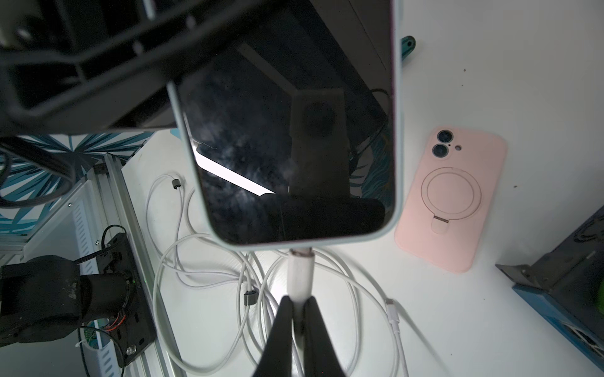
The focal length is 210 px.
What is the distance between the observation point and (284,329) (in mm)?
73

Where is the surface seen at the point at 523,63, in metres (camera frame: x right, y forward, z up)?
(0.276, 0.257, 0.138)

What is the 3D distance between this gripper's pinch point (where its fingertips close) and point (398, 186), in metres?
0.068

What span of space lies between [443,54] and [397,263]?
0.896 feet

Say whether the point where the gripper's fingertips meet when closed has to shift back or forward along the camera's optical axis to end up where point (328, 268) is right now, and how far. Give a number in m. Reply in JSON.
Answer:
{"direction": "forward", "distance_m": 0.157}

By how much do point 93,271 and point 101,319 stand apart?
0.299ft

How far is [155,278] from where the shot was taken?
34.8 cm

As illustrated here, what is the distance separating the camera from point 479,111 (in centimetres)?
26.0

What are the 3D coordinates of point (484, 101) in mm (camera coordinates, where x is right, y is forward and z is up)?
(231, 261, 96)

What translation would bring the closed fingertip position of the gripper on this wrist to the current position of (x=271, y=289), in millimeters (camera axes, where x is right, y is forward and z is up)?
(-35, 195, -82)

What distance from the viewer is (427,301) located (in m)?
0.230

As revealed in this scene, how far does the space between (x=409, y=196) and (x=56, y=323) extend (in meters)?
0.471

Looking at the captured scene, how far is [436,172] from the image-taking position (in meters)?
0.251

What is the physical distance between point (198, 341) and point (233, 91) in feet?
1.201

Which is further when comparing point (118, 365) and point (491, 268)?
point (118, 365)

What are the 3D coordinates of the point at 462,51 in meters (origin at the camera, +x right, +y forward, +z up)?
(0.223, 0.285, 0.168)

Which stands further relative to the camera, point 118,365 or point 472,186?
point 118,365

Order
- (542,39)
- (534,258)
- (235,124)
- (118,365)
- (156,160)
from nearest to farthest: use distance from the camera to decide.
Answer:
(235,124)
(534,258)
(542,39)
(118,365)
(156,160)

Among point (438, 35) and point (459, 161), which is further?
point (438, 35)

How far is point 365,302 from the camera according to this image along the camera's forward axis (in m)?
0.250

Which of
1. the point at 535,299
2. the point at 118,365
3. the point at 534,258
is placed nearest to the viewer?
the point at 535,299

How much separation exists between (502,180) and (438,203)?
0.236 ft

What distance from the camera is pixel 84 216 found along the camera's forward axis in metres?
0.466

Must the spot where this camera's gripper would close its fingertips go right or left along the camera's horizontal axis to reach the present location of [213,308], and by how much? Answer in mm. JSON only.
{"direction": "left", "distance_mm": 124}

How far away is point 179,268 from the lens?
1.156 feet

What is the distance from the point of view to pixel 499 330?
205mm

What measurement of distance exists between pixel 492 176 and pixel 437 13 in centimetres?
24.0
